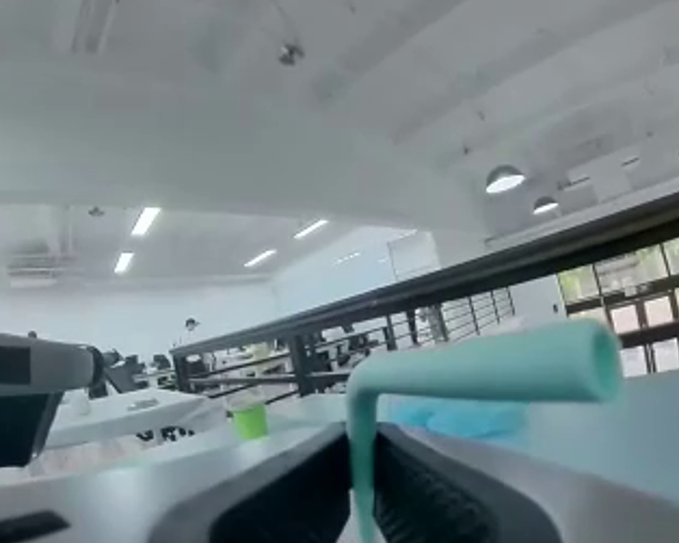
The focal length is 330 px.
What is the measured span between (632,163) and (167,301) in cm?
990.6

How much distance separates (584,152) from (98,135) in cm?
781.8

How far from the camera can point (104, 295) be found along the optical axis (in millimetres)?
5890

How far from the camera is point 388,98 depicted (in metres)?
4.385

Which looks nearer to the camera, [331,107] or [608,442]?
[608,442]

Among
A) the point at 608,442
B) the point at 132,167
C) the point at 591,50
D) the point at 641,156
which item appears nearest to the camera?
the point at 608,442

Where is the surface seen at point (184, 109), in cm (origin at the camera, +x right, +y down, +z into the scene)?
(-155.2, -160.5, 295.5)

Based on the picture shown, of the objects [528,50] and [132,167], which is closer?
[132,167]

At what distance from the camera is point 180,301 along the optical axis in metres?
6.596

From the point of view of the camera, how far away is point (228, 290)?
6567 mm

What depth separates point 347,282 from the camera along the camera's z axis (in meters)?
6.635

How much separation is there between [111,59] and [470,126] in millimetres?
5166

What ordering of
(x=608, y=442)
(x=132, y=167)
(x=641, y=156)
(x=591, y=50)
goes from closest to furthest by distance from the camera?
(x=608, y=442), (x=132, y=167), (x=591, y=50), (x=641, y=156)

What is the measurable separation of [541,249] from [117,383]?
3.417 m

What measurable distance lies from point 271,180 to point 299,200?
416mm

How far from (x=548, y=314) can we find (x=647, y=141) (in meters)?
4.734

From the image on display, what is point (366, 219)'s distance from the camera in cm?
468.1

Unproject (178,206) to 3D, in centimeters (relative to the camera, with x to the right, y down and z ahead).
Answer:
(-145.4, -58.2, 280.7)

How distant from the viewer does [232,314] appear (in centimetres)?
646.9

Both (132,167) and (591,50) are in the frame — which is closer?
(132,167)

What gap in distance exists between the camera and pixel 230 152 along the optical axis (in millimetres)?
3273

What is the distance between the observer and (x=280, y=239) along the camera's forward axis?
6498 mm

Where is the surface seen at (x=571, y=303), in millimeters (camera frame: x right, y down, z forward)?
(6065, 854, 7445)
